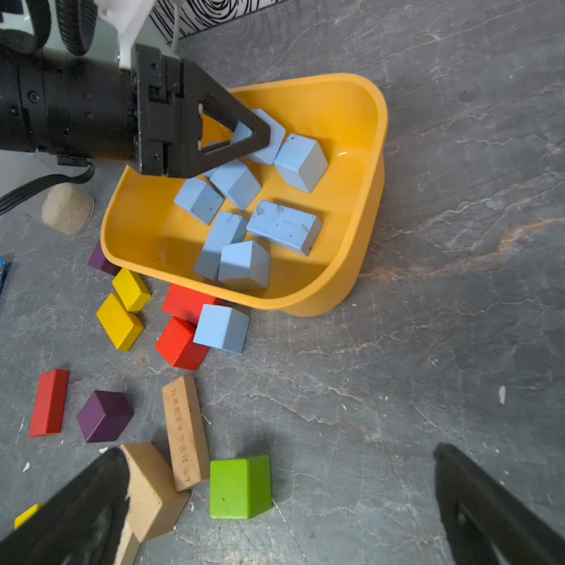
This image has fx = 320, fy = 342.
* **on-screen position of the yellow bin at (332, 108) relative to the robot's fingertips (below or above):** Above
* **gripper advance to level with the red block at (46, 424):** 159 mm
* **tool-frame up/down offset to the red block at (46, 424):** Down 175 mm
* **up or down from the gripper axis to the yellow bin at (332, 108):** Up
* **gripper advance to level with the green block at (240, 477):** 62 mm
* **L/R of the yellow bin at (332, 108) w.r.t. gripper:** Right
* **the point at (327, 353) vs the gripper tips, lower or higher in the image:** Higher
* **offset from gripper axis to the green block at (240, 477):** Left 25 mm; down 102 mm
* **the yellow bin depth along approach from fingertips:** 206 mm
